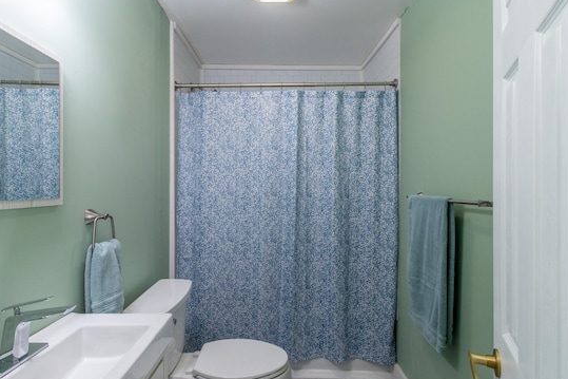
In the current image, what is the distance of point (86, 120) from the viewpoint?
3.68 ft

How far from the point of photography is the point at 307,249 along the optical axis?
6.84 feet

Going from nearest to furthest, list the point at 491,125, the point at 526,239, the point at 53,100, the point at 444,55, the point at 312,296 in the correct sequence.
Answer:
the point at 526,239 → the point at 53,100 → the point at 491,125 → the point at 444,55 → the point at 312,296

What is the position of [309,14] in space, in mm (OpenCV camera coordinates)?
(154, -1096, 1975)

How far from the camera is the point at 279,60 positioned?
8.66 ft

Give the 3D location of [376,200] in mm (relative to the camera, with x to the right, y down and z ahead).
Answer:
(618, 73, 2102)

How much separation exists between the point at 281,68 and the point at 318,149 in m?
1.06

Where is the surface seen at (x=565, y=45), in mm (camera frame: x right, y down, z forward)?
(354, -180, 413)

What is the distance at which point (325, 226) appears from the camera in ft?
6.82

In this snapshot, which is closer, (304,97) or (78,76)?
(78,76)

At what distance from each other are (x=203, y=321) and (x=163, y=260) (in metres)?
0.51

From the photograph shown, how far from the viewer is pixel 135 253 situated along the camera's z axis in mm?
1512

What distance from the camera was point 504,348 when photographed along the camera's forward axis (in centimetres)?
64

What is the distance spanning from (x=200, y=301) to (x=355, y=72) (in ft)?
7.52

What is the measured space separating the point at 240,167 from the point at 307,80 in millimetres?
1165

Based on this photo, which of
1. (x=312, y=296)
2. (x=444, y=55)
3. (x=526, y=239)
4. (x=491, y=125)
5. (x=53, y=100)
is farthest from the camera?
(x=312, y=296)

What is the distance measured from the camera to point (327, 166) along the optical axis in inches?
82.2

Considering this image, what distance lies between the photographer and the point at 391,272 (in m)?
2.07

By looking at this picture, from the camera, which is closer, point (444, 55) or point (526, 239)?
point (526, 239)

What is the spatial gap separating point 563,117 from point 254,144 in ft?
5.85

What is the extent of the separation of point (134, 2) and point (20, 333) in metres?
1.52

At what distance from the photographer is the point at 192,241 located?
205 centimetres

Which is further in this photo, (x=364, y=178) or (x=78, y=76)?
(x=364, y=178)
